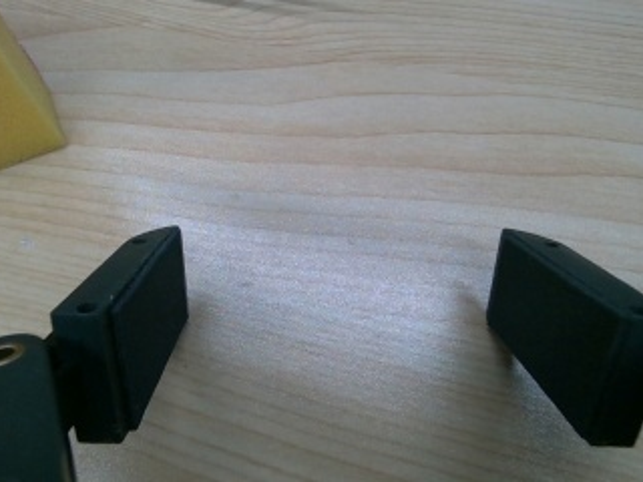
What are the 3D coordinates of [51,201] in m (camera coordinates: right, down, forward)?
(-0.074, -0.011, 0.115)

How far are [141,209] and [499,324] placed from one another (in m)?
0.093

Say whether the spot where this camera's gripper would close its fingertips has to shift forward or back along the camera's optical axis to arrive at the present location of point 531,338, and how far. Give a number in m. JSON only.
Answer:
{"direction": "back", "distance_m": 0.033}

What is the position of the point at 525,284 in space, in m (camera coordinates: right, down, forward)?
(0.037, 0.008, 0.081)

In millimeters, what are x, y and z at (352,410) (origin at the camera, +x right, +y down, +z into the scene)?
(7, 36, 94)

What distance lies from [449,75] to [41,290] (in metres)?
0.134

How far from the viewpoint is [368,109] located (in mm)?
135

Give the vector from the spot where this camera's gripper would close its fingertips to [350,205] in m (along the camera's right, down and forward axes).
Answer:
(0.004, -0.016, 0.006)

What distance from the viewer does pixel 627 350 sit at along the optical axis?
63 mm

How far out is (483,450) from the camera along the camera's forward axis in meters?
0.091

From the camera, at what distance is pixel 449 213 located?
118mm

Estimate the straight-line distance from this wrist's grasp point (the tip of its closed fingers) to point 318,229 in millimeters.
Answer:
11

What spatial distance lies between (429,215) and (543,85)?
0.217 feet

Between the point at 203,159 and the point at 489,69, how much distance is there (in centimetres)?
9.7

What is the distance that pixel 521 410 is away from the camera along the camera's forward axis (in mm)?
95

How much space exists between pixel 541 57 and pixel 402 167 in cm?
7.0

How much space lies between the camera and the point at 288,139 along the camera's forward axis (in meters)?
0.128

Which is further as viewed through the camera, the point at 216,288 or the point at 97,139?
the point at 97,139

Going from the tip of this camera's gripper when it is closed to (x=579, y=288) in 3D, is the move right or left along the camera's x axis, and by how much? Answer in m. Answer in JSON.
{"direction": "right", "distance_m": 0.036}

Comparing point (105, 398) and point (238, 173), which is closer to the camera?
point (105, 398)

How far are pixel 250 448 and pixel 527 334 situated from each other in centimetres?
5.9

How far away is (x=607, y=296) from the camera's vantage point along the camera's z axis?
0.218ft

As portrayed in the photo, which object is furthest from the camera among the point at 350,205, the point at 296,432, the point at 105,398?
the point at 350,205

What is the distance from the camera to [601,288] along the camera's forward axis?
6.8cm

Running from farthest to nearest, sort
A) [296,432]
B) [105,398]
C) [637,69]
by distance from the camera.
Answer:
[637,69] > [296,432] > [105,398]

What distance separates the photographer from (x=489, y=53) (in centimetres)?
15.0

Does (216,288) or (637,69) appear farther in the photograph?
(637,69)
